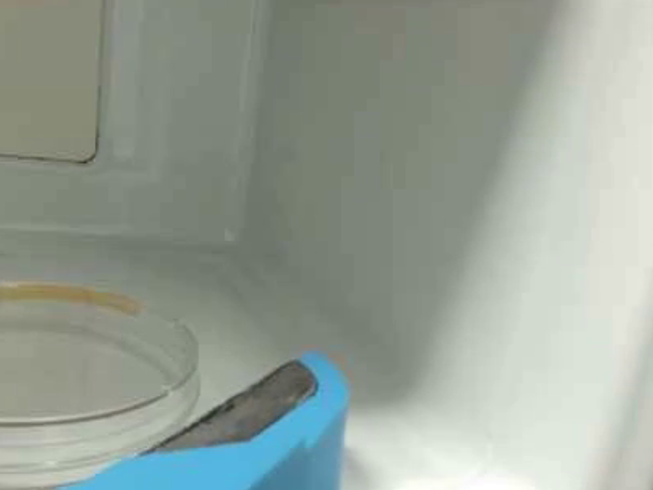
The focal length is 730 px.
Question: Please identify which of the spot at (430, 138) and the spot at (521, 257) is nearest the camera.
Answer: the spot at (521, 257)

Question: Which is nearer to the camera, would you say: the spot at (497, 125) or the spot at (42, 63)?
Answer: the spot at (497, 125)

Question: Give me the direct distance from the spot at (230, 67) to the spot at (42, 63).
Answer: ~8.9 cm

